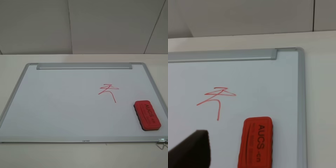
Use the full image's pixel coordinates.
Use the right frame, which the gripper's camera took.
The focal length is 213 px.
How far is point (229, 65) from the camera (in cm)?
57.4
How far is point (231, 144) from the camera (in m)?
0.41
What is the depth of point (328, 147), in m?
0.39
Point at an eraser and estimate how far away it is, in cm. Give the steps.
Location: (255, 143)
Edges: (241, 142), (272, 142)
Size in pixels = 272 − 241 = 31 px
True size ≈ 5.8 cm
Distance from the camera = focal length × true size ÷ size in pixels = 213 × 5.8 ÷ 31 = 39.9 cm
